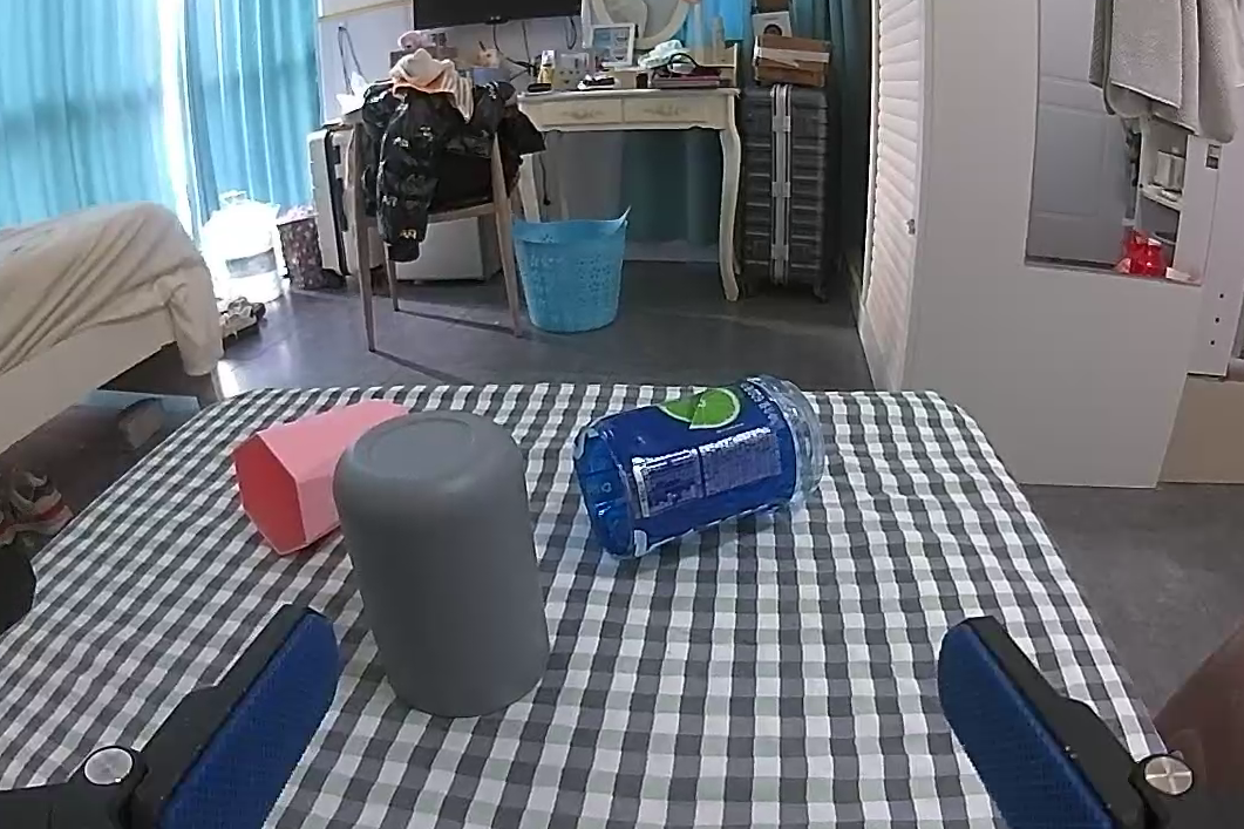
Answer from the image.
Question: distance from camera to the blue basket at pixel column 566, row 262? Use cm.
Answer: 206.4 cm

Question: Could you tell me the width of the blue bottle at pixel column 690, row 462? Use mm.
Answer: 61 mm

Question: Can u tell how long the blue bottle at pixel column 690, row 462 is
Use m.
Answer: 0.121 m

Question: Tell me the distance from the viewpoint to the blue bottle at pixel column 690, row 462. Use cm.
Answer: 32.2 cm

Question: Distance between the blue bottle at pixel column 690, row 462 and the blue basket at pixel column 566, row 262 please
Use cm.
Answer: 181.3 cm

